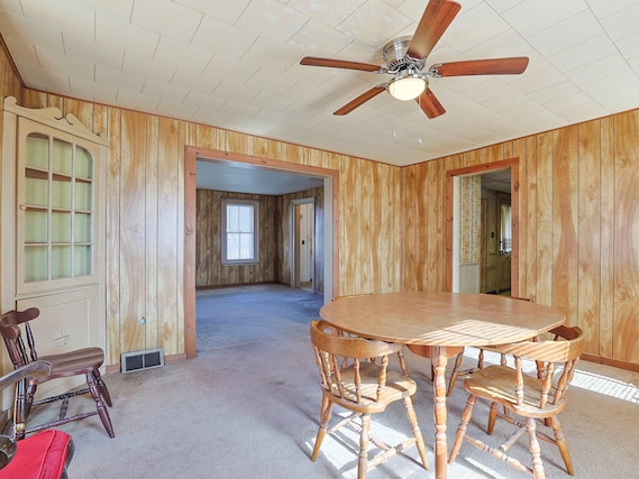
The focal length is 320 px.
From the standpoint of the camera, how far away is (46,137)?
2495 millimetres

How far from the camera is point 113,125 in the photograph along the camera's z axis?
3032 millimetres

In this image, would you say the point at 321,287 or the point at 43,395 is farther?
the point at 321,287

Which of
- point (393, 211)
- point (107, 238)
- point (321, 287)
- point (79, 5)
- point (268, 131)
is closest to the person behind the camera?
point (79, 5)

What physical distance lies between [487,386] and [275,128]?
3070mm

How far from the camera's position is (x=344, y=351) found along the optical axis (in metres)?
1.48

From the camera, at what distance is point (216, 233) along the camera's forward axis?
8046 millimetres

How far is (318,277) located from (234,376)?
14.6 feet

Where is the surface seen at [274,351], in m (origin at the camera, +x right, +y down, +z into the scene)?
(-0.49, 1.23, 3.50)

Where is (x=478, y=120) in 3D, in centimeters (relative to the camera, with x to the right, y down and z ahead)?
(161, -120, 319)

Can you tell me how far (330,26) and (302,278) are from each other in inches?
276

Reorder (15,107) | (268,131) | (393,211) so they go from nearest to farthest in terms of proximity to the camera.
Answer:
(15,107), (268,131), (393,211)

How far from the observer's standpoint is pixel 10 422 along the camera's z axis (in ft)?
6.78

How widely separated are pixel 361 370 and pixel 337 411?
0.61m

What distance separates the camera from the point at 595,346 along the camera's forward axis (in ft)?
10.3

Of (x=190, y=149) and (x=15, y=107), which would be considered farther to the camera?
(x=190, y=149)

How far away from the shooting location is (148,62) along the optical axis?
88.8 inches

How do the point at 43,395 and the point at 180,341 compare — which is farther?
the point at 180,341

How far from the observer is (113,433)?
2.02m

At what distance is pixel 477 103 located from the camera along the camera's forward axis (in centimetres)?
279

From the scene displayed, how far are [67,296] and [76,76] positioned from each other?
1.71 m

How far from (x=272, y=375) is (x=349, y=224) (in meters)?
2.46

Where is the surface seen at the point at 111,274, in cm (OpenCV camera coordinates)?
(-193, 33, 302)
